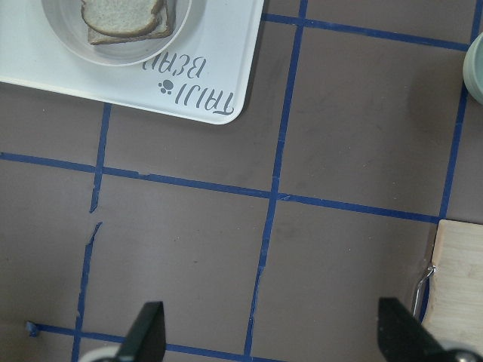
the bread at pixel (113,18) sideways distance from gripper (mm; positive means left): 178
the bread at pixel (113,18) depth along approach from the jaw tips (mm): 305
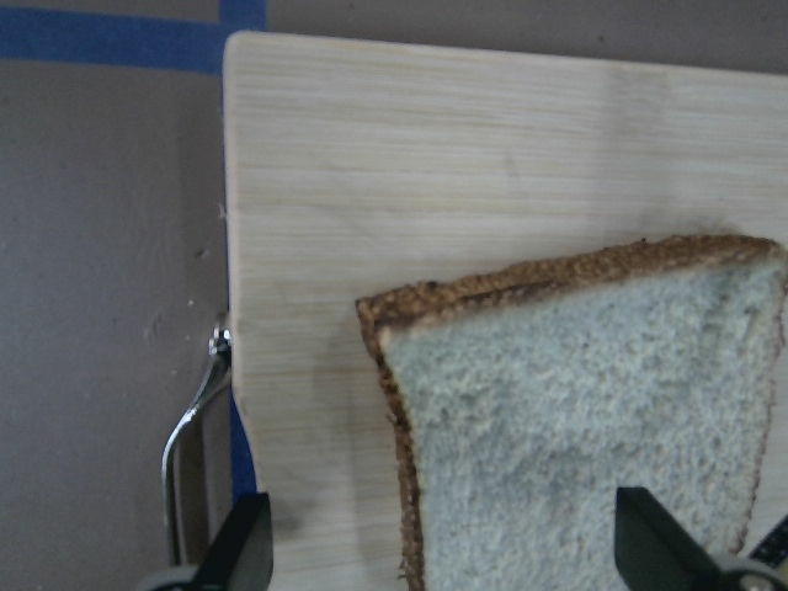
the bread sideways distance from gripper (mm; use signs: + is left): -24
